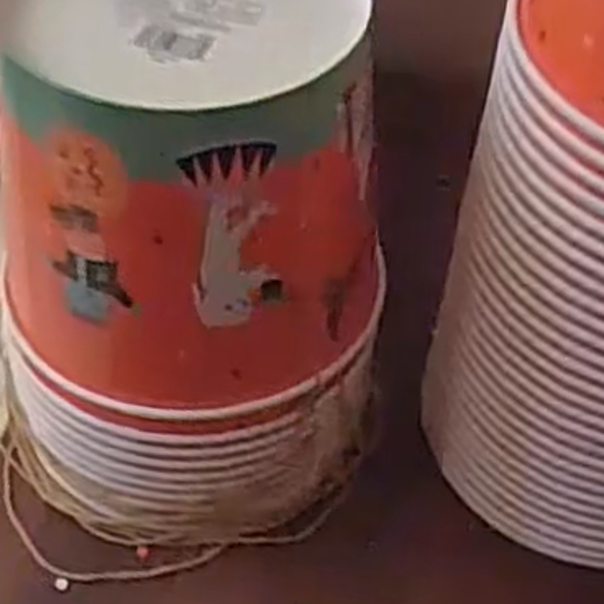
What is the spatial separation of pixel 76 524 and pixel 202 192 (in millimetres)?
199

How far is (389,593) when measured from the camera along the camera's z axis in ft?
1.578

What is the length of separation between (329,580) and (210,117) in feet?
0.752

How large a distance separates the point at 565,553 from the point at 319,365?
149mm

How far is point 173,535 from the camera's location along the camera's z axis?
1.554 feet

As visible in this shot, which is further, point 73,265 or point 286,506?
point 286,506

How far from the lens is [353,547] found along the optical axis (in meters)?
0.490

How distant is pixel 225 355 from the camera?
409 millimetres

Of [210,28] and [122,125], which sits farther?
[210,28]

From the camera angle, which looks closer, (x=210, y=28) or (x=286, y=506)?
(x=210, y=28)

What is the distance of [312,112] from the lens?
0.364 m

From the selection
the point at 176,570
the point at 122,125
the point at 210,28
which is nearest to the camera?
the point at 122,125

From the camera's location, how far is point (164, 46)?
37.9cm

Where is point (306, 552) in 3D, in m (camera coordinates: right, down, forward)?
(0.002, 0.113, 0.485)

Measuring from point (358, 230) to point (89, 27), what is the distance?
0.405 ft

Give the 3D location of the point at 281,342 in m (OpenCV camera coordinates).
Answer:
(-0.008, 0.015, 0.415)

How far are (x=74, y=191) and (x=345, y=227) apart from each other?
0.103 m

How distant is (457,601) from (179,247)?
217mm

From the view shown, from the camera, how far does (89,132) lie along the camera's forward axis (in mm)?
351

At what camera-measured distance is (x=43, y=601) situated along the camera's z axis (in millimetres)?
452

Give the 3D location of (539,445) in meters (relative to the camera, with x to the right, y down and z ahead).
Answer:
(0.104, 0.063, 0.477)

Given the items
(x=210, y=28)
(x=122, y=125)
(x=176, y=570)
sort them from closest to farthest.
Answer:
(x=122, y=125) → (x=210, y=28) → (x=176, y=570)

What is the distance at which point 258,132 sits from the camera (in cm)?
35.5
